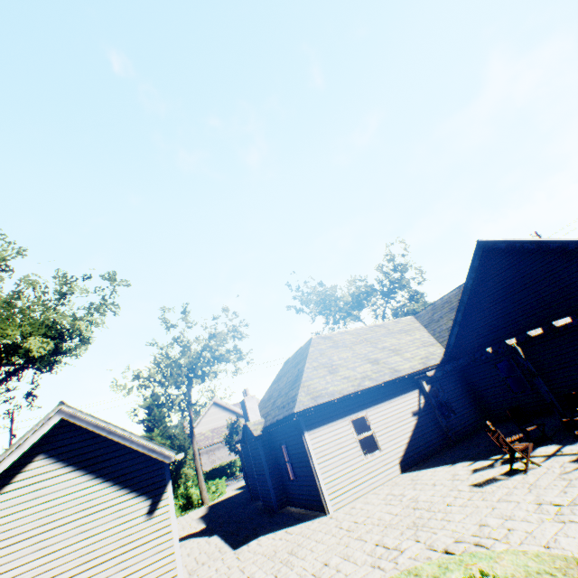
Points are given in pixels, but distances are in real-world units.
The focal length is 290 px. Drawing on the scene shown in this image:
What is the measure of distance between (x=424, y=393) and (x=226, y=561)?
34.9ft

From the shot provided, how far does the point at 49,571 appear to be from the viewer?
7.17m

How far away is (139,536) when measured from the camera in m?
8.05

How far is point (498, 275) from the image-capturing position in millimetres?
13727

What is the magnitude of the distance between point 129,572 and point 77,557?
138 cm

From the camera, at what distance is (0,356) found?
73.2 feet

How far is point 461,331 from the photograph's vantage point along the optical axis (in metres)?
15.6

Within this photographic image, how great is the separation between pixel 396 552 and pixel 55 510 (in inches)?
342

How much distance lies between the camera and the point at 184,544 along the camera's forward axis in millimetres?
13281

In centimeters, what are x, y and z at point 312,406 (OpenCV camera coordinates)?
(96, 472, 1157)

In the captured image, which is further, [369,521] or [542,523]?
[369,521]

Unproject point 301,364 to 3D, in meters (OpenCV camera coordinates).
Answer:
(0.70, 4.32, 16.55)

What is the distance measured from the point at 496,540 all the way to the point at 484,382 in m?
11.3

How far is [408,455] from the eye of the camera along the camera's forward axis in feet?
40.1

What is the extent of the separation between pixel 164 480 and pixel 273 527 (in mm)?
4860

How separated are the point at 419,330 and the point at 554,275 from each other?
958 centimetres

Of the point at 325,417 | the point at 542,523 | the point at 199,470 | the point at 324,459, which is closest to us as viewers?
the point at 542,523

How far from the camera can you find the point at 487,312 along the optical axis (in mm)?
14312

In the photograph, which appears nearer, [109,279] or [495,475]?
[495,475]

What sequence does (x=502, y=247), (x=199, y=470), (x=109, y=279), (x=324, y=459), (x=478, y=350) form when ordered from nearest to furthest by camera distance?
(x=324, y=459) < (x=502, y=247) < (x=478, y=350) < (x=199, y=470) < (x=109, y=279)

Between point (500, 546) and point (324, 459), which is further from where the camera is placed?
point (324, 459)

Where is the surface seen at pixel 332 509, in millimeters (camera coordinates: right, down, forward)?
(1535, 7736, 10125)

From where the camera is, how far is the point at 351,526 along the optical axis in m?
8.25
